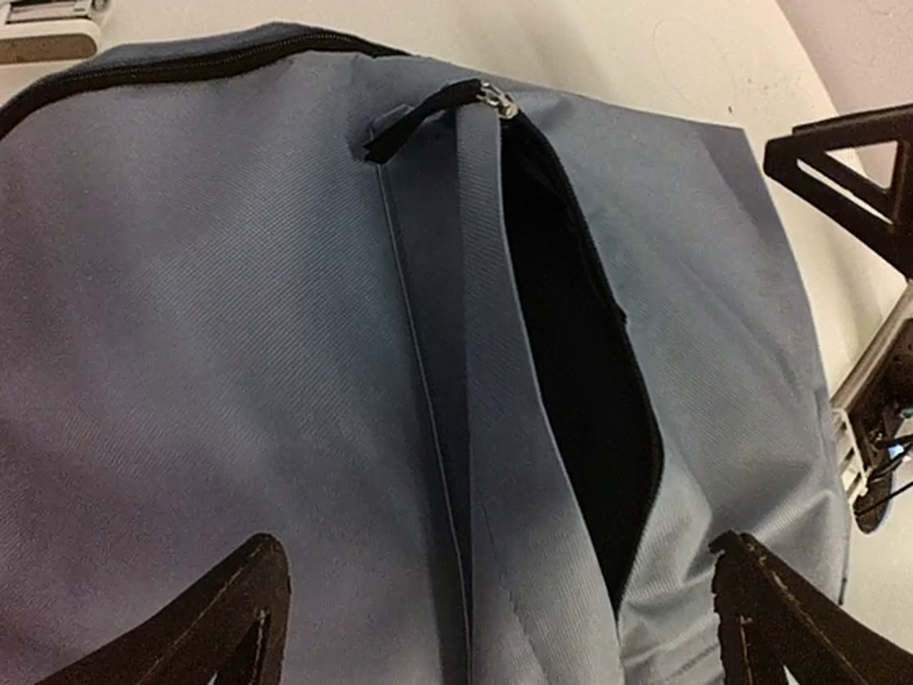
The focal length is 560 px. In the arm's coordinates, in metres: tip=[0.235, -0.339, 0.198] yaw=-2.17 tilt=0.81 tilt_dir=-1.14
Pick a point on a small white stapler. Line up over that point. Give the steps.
Small white stapler: pixel (57, 8)
Spot straight below the gripper: (328, 465)
Gap right in the image ≈ -0.189 m
Gap up in the image ≈ 0.227 m
Image right, in the arm's axes = (cos(yaw), sin(yaw)) = (cos(-2.17), sin(-2.17)) = (-0.564, -0.826)
Image up, in the arm's axes = (-sin(yaw), cos(yaw)) = (0.826, -0.564)
Move = gap right · image right + gap up · image up = -0.189 · (-0.564, -0.826) + 0.227 · (0.826, -0.564) = (0.294, 0.028) m
Target = tip + move = (0.235, -0.339) + (0.294, 0.028) = (0.529, -0.311) m
Length of the move = √(0.294² + 0.028²) = 0.295 m
Lined up before the move (within 0.02 m)? 0.295 ≥ 0.02, so no
